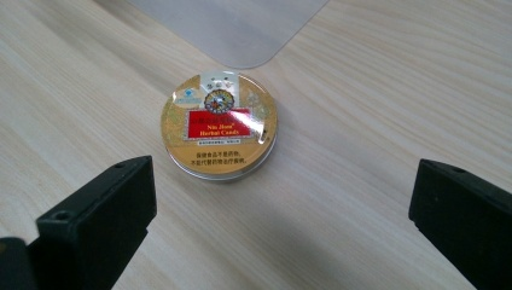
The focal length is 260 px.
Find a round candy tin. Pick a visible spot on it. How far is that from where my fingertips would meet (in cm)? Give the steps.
Where the fingertips would meet: at (276, 165), depth ≈ 11.2 cm
Round candy tin: at (219, 114), depth ≈ 15.7 cm
Forward = object depth - fingertip depth = 15.7 - 11.2 = 4.5 cm
Right of the fingertips ≈ -3.0 cm
Down from the fingertips ≈ -2.7 cm
Total distance = √(forward² + right² + down²) = √(4.5² + (-3.0)² + (-2.7)²) = 6.0 cm
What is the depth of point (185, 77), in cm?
19.6
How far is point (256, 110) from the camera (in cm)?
15.8
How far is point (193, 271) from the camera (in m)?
0.146
